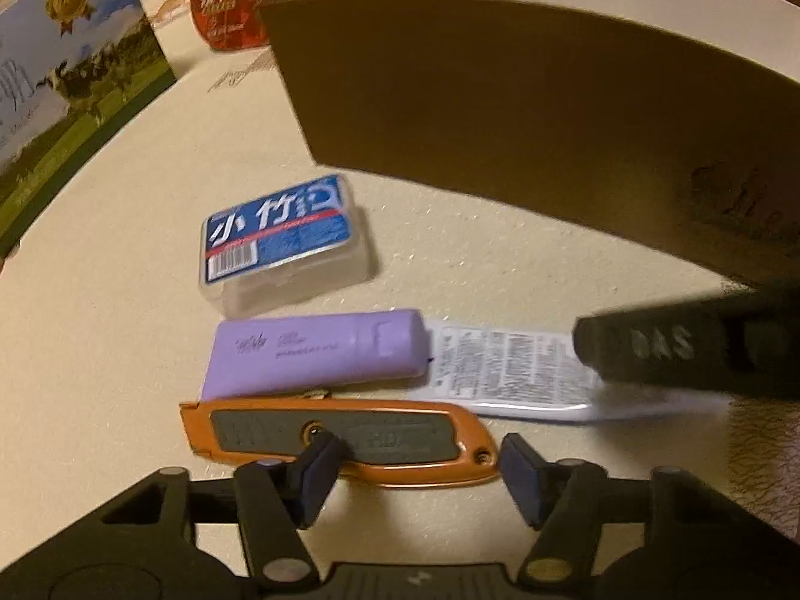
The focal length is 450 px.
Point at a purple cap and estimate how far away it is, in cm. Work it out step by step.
Position in the image: (318, 360)
Endpoints: (311, 315), (317, 388)
Size in the image = sqrt((317 - 311)^2 + (388 - 315)^2) = 73 px
Actual size: about 3.2 cm
Distance from the camera = focal length * actual size / size in the image = 450 * 3.2 / 73 = 19.7 cm
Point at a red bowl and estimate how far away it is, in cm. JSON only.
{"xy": [228, 6], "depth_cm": 36.0}
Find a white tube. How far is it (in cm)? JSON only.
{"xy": [509, 372], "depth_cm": 18.7}
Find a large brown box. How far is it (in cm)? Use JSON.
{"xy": [552, 120], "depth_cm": 17.8}
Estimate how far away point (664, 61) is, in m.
0.13
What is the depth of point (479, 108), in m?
0.19
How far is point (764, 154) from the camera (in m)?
0.13
